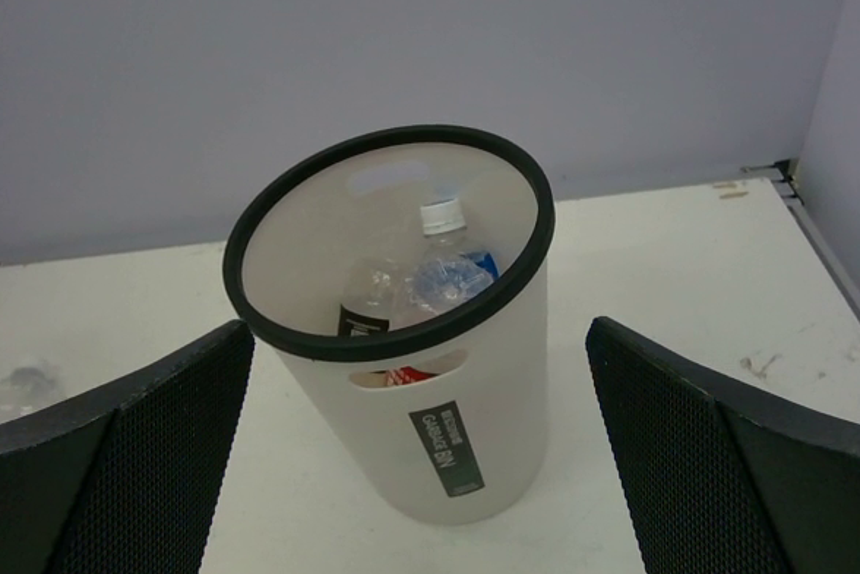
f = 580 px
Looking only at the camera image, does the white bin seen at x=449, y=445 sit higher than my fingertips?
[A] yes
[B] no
[B]
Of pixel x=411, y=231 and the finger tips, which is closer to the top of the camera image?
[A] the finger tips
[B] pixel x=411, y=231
[B]
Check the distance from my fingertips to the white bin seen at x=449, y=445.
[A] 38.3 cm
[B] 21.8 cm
[B]
